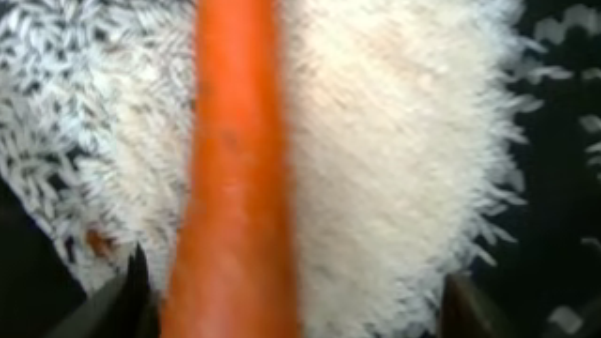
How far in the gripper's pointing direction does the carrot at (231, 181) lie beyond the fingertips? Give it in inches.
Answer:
1.3
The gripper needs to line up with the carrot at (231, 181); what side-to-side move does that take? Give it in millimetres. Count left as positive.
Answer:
13
